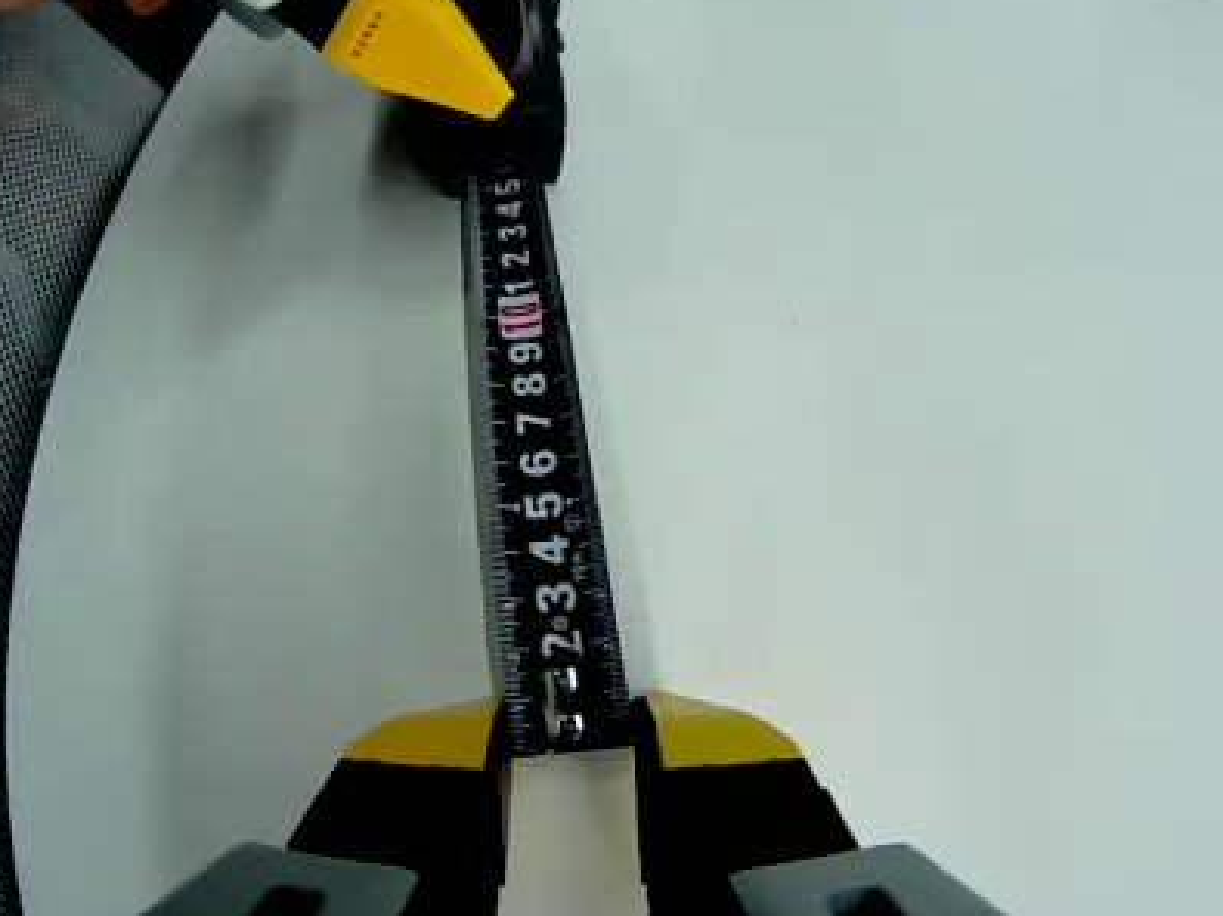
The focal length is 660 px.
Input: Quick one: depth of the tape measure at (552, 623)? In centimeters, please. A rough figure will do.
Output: Around 12 centimeters
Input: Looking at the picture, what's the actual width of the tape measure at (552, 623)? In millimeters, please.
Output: Around 24 millimeters
